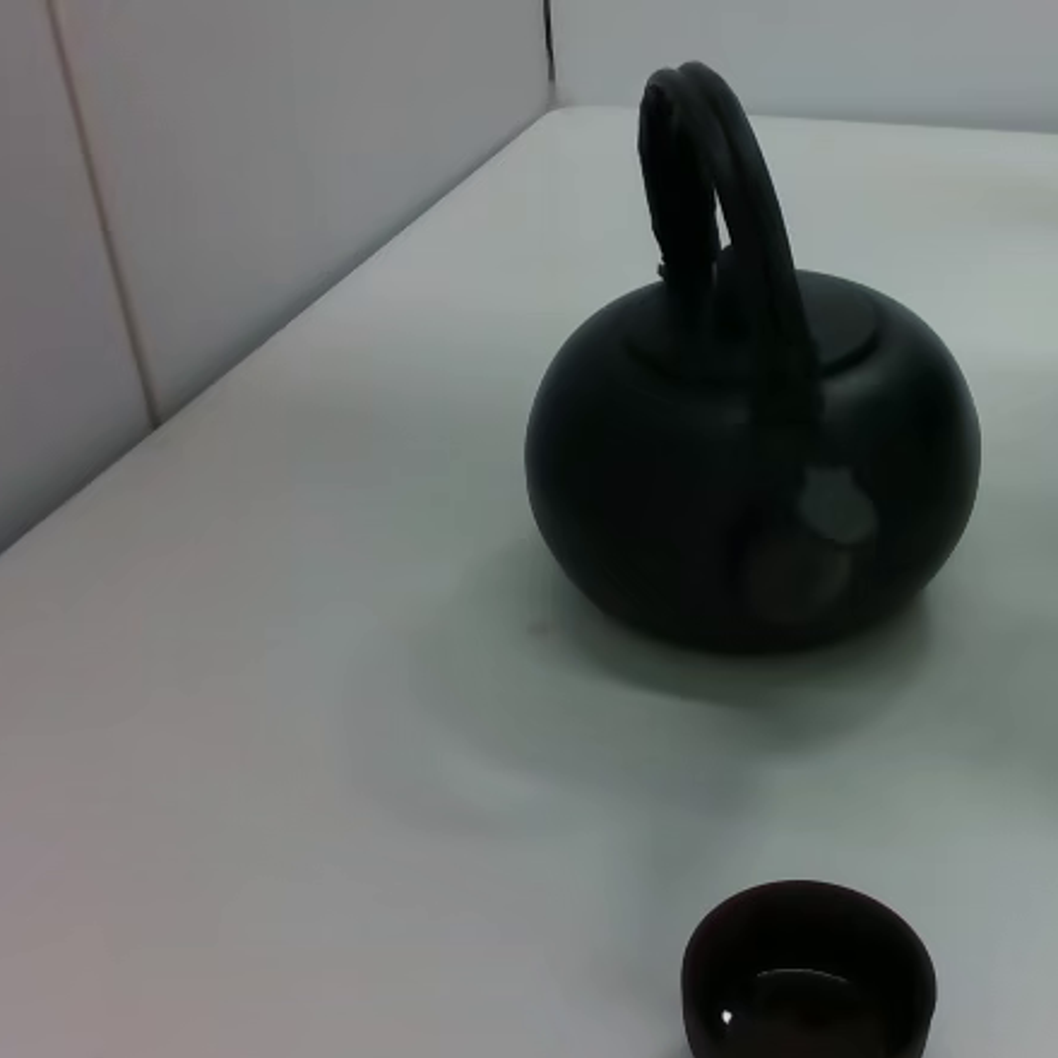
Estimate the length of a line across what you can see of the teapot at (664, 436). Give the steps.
Physical span ≈ 11.4 cm
Edge pixels: (543, 538), (849, 282)
Span in the image = √((849 − 543)² + (538 − 282)²) = 399 px
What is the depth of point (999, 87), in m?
0.798
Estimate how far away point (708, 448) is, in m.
0.369
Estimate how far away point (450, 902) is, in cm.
35.4
